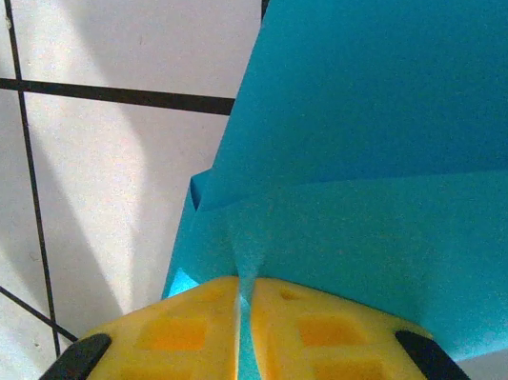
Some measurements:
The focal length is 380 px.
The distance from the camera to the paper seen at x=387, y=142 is 6.6 centimeters.
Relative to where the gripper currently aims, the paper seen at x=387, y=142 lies 2.3 centimeters right and 4.5 centimeters up.
